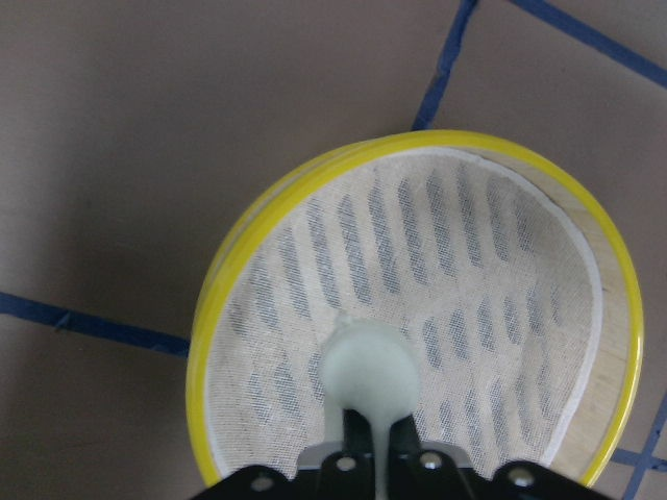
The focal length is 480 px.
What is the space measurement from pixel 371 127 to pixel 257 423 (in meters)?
0.161

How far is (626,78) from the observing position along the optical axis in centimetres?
29.1

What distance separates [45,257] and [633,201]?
1.108 ft

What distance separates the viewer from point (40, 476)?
24.8 centimetres

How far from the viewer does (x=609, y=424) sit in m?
0.248

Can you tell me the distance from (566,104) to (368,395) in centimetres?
22.0

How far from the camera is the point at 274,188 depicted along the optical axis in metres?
0.234

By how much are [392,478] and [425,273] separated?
0.144m

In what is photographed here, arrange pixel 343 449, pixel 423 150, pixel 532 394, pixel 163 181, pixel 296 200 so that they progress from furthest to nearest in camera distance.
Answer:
pixel 532 394 > pixel 163 181 > pixel 423 150 > pixel 296 200 > pixel 343 449

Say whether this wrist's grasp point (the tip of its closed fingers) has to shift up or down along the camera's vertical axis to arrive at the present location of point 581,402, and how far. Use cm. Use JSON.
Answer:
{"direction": "down", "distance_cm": 2.5}

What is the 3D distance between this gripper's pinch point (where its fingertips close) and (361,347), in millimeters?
31

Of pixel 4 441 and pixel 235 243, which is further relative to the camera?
pixel 4 441

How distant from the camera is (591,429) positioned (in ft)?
0.835

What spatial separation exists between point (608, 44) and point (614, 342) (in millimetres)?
174

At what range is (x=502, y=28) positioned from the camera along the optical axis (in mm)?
268

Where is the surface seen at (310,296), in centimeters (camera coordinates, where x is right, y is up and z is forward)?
(-1.3, -2.2, 23.5)

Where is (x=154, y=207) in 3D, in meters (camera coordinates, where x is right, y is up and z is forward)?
(-0.091, 0.022, 0.241)

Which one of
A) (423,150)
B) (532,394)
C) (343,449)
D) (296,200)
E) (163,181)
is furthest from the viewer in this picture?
(532,394)

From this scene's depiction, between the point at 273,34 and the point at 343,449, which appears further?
the point at 273,34

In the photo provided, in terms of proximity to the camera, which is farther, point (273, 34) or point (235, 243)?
point (273, 34)

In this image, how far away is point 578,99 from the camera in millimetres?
285

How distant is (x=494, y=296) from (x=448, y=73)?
124 millimetres

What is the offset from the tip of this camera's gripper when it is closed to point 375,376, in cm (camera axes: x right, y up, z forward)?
(0.2, 1.3, 1.2)

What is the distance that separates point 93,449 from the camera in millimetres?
252

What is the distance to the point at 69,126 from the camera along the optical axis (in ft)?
0.745

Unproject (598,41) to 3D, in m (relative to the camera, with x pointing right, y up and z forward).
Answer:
(0.154, 0.124, 0.283)

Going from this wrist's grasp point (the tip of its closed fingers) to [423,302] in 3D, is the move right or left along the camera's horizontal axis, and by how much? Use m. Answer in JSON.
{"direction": "right", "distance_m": 0.033}
